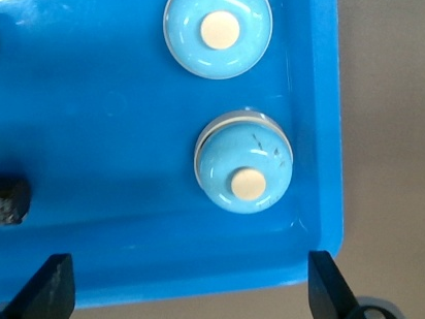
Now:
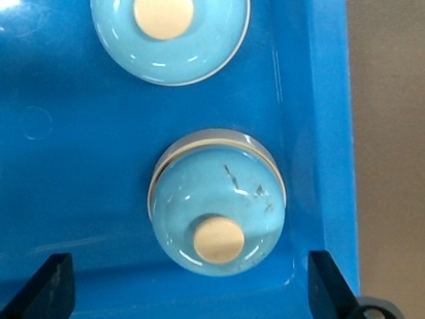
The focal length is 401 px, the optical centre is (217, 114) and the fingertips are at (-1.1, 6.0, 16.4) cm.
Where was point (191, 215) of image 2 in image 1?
[229, 168]
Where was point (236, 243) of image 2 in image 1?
[260, 186]
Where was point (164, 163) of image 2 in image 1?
[208, 134]
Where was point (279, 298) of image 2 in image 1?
[286, 235]
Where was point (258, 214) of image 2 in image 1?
[275, 167]
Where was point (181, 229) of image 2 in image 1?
[222, 178]
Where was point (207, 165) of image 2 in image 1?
[240, 134]
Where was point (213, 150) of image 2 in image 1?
[243, 124]
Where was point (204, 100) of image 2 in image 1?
[236, 89]
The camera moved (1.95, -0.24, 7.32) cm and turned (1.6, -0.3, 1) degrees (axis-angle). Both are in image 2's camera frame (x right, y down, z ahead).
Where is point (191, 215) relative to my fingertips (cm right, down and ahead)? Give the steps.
Match in image 1: (229, 168)
Lens distortion: small
Without the rotation = (229, 168) rotated by (-1.6, 0.3, -1) degrees = (232, 179)
Parallax in x = 232 - 191 = 41 px
Pixels from centre = 232 - 217 = 15 px
Depth = (focal length * move right - pixels from centre * move ahead) / parallax = (401 * 1.95 - 15 * 7.32) / 41 = (781.95 - 109.8) / 41 = 672.15 / 41 = 16.4 cm
Right of the camera = (x - centre x) * depth / focal length = (191 - 217) * 16.4 / 401 = -1.1 cm
Down from the camera = (y - centre y) * depth / focal length = (215 - 114) * 16.4 / 401 = 4.1 cm
Offset = (right, down, depth) - fingertips = (-1.1, 4.1, 16.4) - (-1.1, 6.0, 16.4) = (0.0, -1.9, 0.0) cm
If I closed now, would that point be between the fingertips? no
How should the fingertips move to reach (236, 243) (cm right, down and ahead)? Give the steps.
Match in image 1: (260, 186)
Lens distortion: small
Without the rotation = (260, 186) rotated by (-1.6, 0.3, -1) degrees = (264, 197)
Parallax in y = 197 - 243 = -46 px
Pixels from centre = 197 - 114 = 83 px
Depth = (focal length * move down - pixels from centre * move ahead) / parallax = (401 * (-0.24) - 83 * 7.32) / (-46) = (-96.24 - 607.56) / (-46) = -703.8 / (-46) = 15.3 cm
Right of the camera = (x - centre x) * depth / focal length = (236 - 217) * 15.3 / 401 = 0.7 cm
Down from the camera = (y - centre y) * depth / focal length = (243 - 114) * 15.3 / 401 = 4.9 cm
Offset = (right, down, depth) - fingertips = (0.7, 4.9, 15.3) - (-1.1, 6.0, 16.4) = (1.8, -1.1, -1.1) cm
If I closed now, would that point be between the fingertips? maybe
